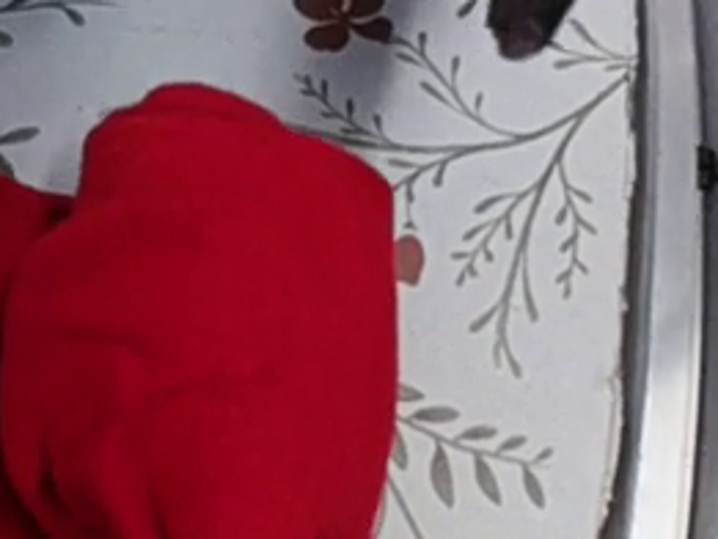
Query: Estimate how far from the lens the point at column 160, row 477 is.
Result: 8.6 centimetres
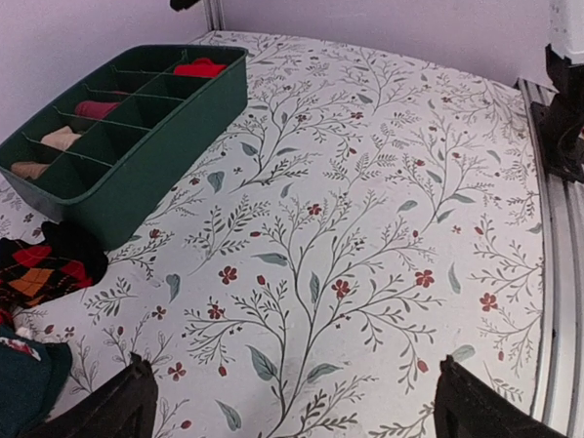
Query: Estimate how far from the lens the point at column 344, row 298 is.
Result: 26.0 centimetres
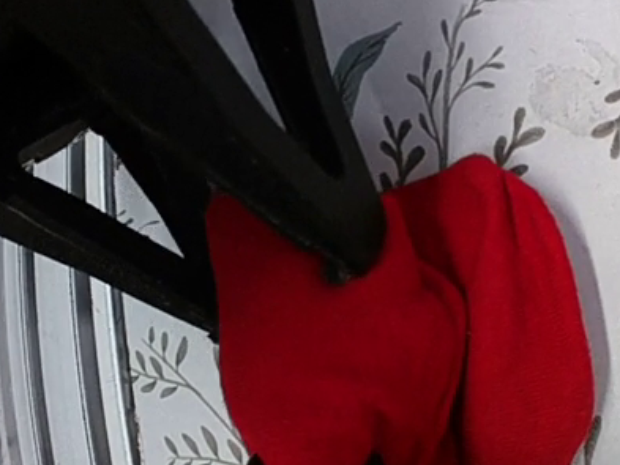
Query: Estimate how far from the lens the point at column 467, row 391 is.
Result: 9.8 centimetres
